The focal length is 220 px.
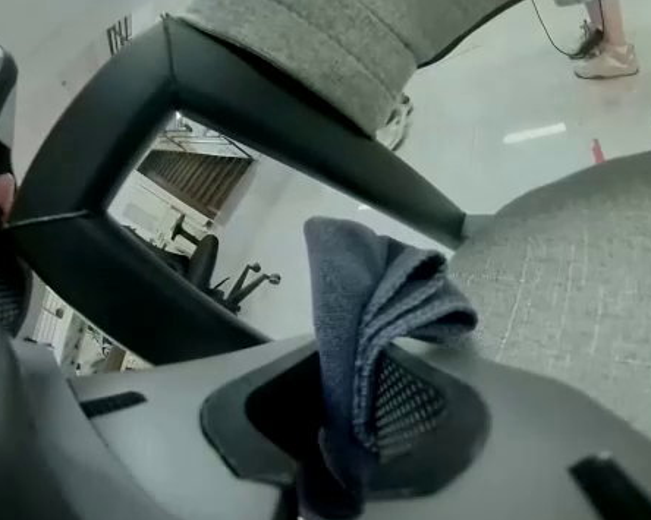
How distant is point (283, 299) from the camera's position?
114.5 centimetres

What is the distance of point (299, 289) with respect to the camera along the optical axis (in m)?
1.10

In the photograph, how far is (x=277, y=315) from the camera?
1.13 meters

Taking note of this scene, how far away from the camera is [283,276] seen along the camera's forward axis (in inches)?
48.74

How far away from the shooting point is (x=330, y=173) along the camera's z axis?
0.11 m

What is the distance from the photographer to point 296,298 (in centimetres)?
109.1

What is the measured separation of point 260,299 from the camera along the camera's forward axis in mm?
1289

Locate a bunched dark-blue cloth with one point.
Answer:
(370, 289)
